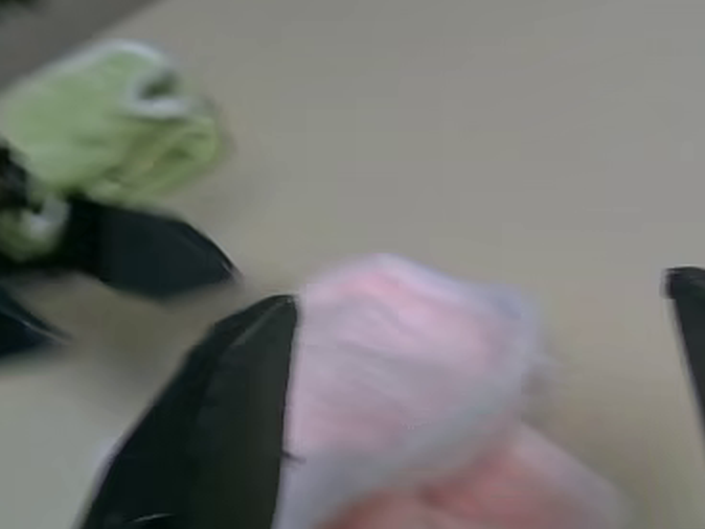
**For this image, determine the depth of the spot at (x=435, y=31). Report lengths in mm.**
552 mm.

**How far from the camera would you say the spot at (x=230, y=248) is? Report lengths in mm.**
406 mm.

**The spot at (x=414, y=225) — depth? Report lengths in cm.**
38.0 cm.

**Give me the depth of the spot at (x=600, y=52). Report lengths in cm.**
46.7 cm.

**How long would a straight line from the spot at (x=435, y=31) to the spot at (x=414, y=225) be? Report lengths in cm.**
23.1 cm.

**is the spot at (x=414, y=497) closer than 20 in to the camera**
Yes.

